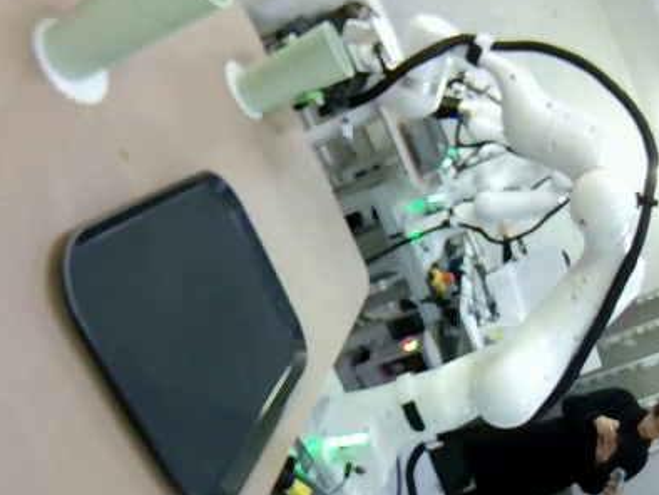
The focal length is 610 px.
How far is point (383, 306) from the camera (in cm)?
273.1
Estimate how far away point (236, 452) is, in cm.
56.8
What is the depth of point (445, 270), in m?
2.54
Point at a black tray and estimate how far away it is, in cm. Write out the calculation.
Position in the image: (179, 308)
Endpoints: (129, 206), (256, 460)
Apparent size = sqrt((256 - 129)**2 + (460 - 206)**2) = 284 px
Real size ~ 26.5 cm
Depth = focal length * real size / apparent size = 610 * 26.5 / 284 = 56.9 cm
